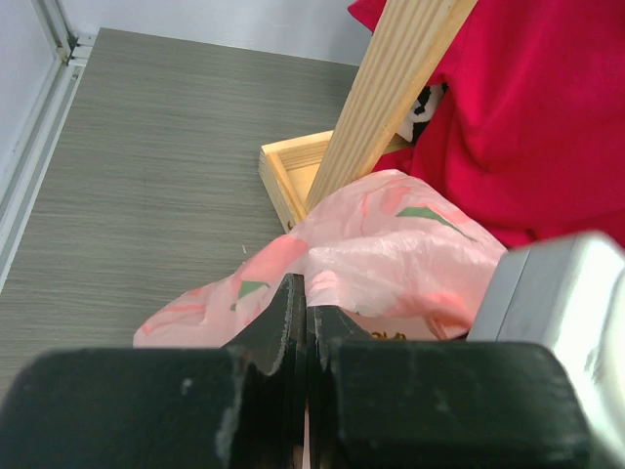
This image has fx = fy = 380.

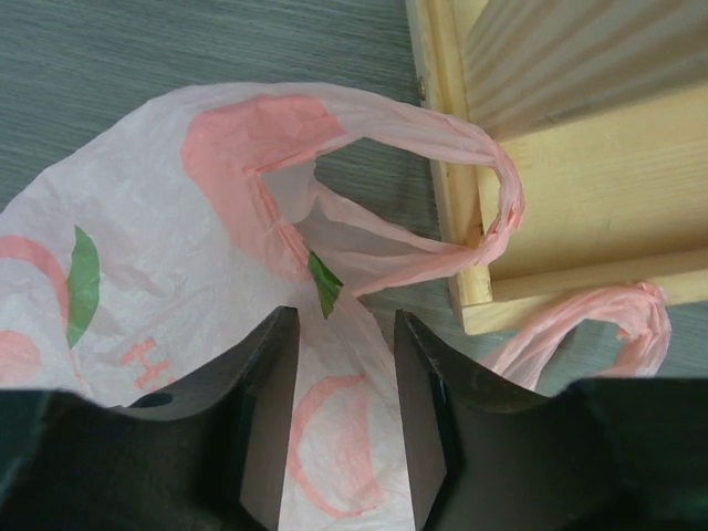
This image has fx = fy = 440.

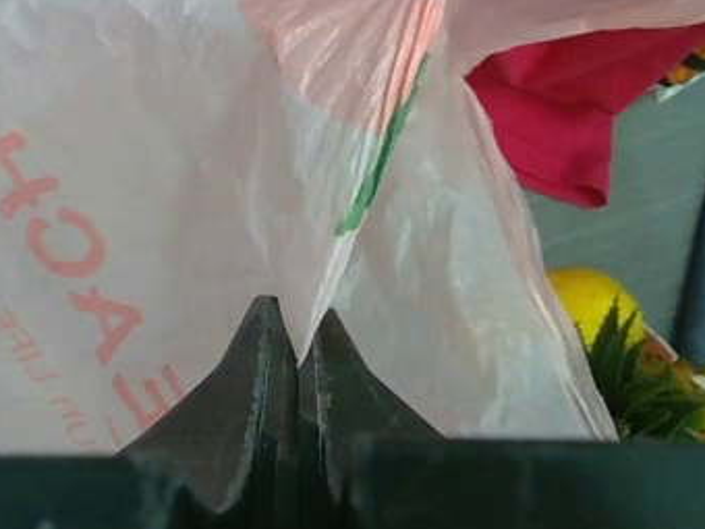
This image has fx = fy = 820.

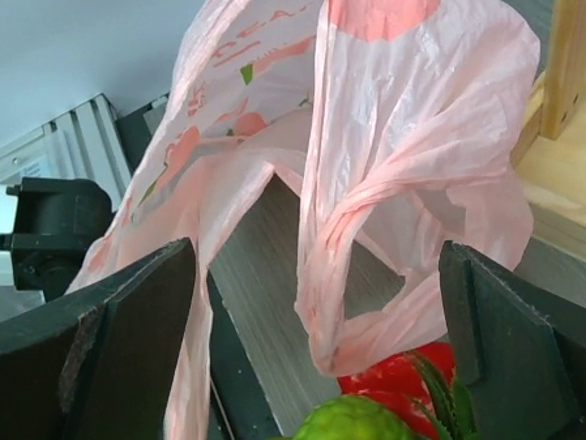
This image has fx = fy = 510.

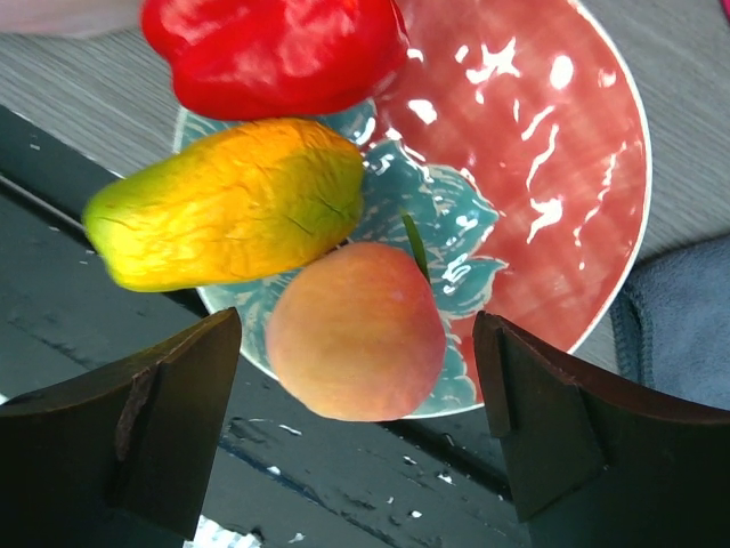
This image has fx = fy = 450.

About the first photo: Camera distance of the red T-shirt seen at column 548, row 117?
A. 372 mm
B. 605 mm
A
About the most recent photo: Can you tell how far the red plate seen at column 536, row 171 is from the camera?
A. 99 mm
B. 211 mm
B
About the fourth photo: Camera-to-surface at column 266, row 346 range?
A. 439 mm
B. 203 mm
A
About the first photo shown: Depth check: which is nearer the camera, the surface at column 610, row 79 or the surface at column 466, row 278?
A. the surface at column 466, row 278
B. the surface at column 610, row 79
A
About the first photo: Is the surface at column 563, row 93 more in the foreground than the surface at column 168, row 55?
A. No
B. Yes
B
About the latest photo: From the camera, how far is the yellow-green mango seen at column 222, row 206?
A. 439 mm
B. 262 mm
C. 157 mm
C
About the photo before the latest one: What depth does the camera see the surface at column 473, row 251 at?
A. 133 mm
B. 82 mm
A
